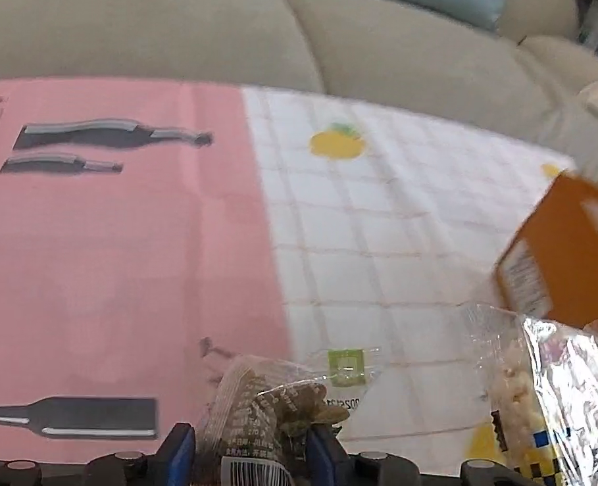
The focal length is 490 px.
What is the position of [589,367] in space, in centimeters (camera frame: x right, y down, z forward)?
(11.6, 4.4, 16.5)

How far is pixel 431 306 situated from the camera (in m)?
0.348

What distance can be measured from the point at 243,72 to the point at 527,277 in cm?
39.5

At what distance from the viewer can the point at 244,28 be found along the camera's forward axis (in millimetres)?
658

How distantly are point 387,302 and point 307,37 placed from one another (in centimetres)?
53.3

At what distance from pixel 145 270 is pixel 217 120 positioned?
20.7 cm

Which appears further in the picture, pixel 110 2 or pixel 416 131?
pixel 110 2

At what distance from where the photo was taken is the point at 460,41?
0.890 metres

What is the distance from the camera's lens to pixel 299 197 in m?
0.399

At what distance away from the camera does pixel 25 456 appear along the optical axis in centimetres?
19.7

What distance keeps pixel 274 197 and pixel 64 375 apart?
21.5 cm

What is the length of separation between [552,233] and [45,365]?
13.60 inches

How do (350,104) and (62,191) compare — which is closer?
(62,191)

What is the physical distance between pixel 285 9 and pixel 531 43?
84.8cm

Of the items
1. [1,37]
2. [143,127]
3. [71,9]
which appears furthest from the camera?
[71,9]

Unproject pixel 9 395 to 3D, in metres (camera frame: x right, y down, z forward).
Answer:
(-0.153, 0.077, 0.218)

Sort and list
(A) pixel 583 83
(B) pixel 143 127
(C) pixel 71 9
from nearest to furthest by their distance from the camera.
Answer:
(B) pixel 143 127
(C) pixel 71 9
(A) pixel 583 83

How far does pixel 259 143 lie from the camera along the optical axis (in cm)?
44.5

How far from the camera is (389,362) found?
0.301 m

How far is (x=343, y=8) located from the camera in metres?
0.852

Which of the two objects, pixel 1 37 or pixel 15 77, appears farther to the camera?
pixel 1 37

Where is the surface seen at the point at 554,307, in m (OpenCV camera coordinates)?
(0.181, 0.039, 0.310)

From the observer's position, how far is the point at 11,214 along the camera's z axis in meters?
0.309
